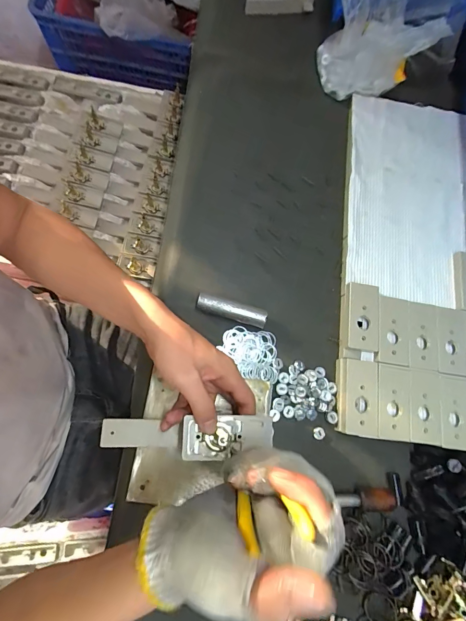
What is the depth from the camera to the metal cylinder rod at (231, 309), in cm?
43.3
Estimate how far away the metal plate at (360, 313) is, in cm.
43.7
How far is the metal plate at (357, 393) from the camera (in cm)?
41.5
